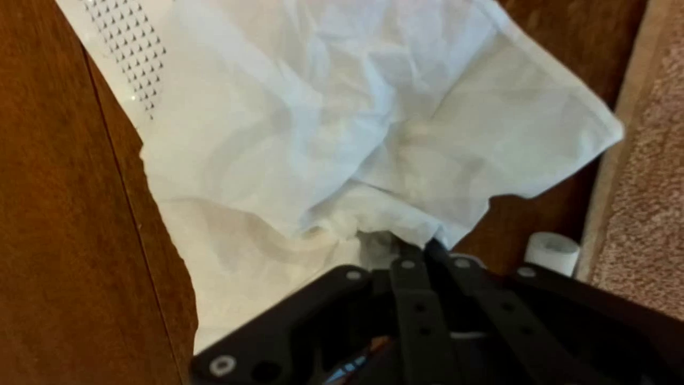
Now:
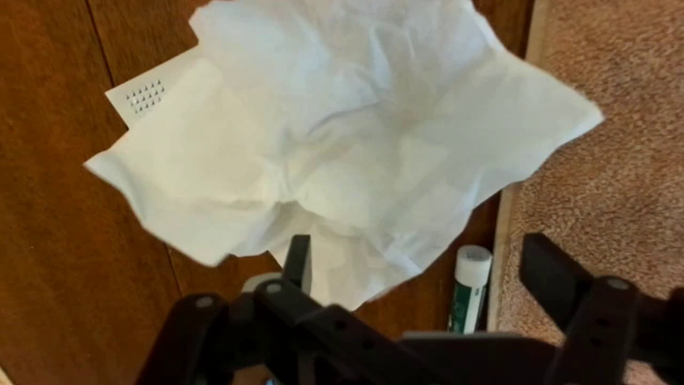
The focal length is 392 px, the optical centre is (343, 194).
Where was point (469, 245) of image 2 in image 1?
[547, 232]
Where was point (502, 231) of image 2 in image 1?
[595, 215]
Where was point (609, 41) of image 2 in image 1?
out of view
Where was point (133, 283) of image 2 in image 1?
[89, 269]
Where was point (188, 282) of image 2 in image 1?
[161, 271]
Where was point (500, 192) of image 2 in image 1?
[599, 160]
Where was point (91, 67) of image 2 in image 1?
out of view
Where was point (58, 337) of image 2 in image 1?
out of view
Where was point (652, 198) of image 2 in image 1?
out of view
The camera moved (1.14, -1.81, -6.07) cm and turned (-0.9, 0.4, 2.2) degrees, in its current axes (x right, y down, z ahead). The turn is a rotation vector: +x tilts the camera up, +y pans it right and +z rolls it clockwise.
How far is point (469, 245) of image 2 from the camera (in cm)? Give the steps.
Same point in image 1: (547, 232)
Lens distortion: small
Corrected for the turn = (547, 232) rotated by (0.9, -0.4, -2.2) degrees = (544, 218)
Disparity in x = 544 - 469 = 75 px
Pixels from centre = 544 - 343 = 201 px
Depth = (focal length × move right - pixels from centre × move ahead) / disparity = (392 × 1.14 - 201 × (-6.07)) / 75 = (446.88 - (-1220.07)) / 75 = 1666.95 / 75 = 22.2 cm
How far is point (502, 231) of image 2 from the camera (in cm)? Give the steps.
Same point in image 1: (595, 215)
Lens distortion: small
Corrected for the turn = (595, 215) rotated by (0.9, -0.4, -2.2) degrees = (592, 199)
Disparity in x = 592 - 502 = 90 px
Pixels from centre = 592 - 343 = 249 px
Depth = (focal length × move right - pixels from centre × move ahead) / disparity = (392 × 1.14 - 249 × (-6.07)) / 90 = (446.88 - (-1511.43)) / 90 = 1958.31 / 90 = 21.8 cm
